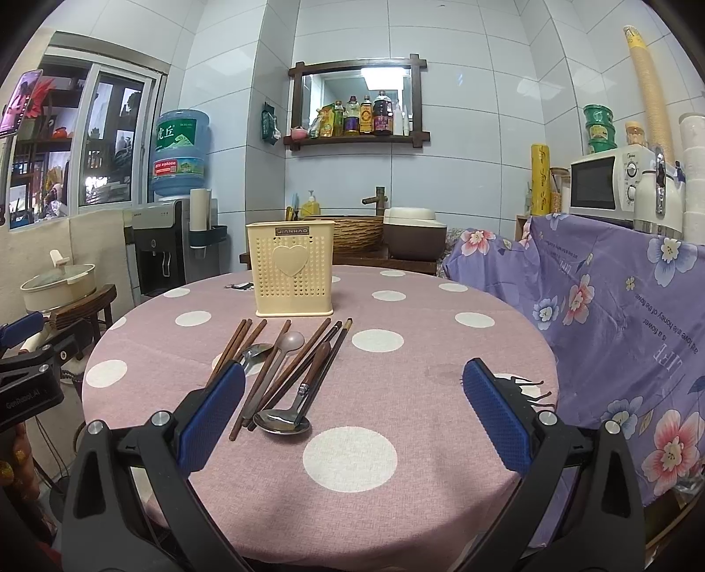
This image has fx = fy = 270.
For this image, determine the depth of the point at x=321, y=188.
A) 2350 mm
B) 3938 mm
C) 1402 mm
C

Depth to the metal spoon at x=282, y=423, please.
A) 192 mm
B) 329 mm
A

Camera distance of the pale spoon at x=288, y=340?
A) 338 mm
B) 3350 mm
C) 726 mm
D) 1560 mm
A

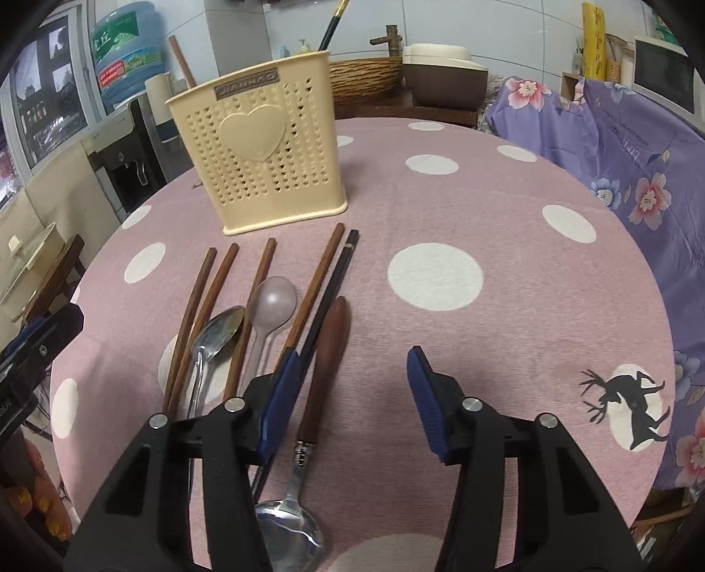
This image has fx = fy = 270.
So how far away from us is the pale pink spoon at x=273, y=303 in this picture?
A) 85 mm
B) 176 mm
B

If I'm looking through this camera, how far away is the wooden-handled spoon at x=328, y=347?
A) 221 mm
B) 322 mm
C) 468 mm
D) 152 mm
D

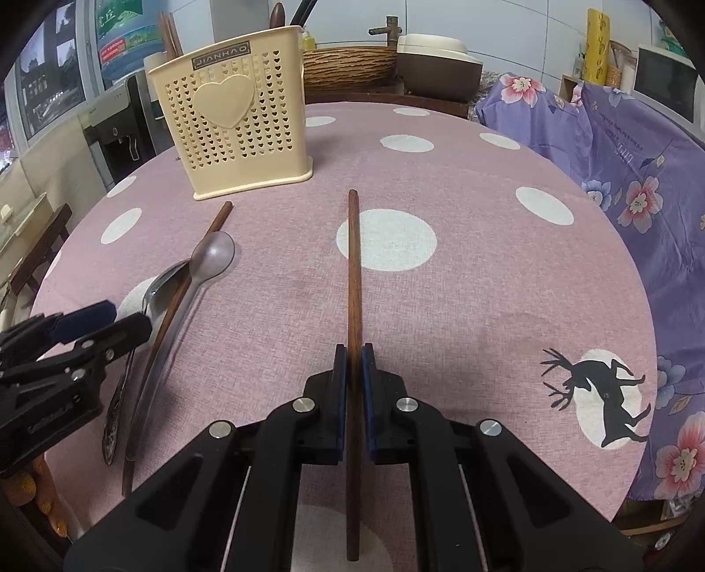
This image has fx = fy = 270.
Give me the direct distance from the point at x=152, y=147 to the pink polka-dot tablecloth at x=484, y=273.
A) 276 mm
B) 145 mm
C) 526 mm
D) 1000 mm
D

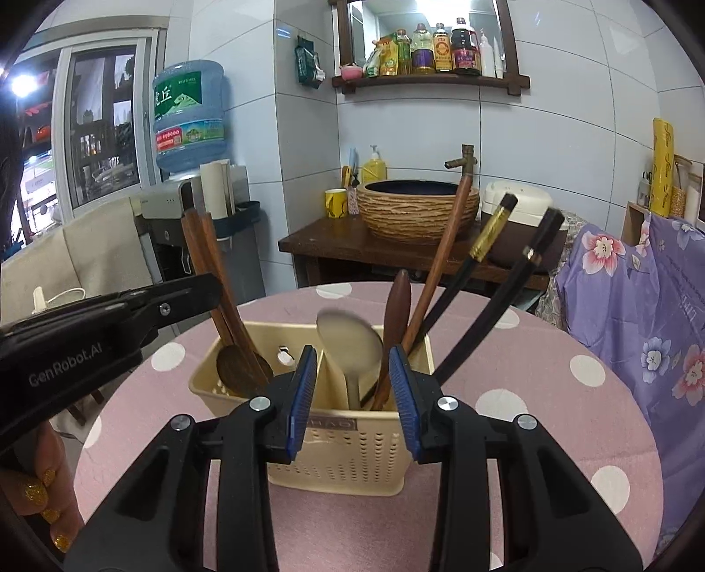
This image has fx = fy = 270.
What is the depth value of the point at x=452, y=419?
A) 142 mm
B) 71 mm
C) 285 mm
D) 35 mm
B

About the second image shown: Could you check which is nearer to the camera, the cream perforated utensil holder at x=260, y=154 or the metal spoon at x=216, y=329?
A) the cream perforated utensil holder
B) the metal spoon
B

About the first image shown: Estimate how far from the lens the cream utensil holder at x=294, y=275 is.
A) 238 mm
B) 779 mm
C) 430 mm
C

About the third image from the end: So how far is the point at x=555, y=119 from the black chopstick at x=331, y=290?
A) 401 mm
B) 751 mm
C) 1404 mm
B

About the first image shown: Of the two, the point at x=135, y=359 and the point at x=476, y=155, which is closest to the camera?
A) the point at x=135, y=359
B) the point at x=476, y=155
A

